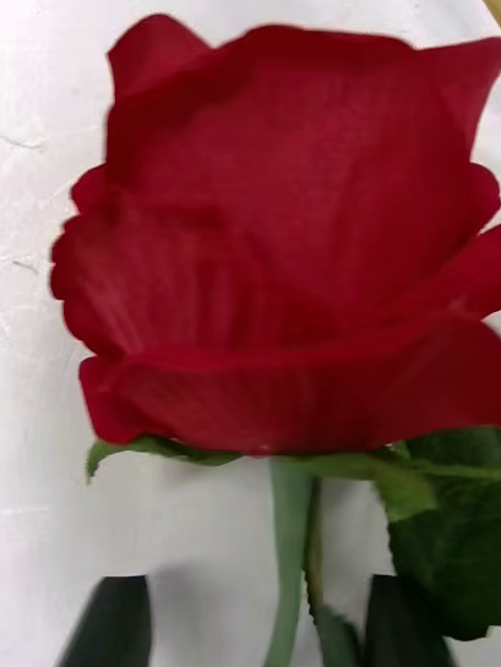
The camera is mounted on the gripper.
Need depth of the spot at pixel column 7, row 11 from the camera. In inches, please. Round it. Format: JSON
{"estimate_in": 5}
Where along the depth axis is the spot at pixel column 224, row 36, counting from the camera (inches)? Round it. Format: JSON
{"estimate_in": 5}
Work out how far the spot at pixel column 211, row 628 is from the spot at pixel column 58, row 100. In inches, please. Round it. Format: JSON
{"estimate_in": 5}
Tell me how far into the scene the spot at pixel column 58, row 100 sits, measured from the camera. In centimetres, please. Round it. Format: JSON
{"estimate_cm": 12}
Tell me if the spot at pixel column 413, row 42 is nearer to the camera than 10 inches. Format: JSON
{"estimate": true}
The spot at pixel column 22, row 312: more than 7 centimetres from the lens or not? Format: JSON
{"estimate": true}
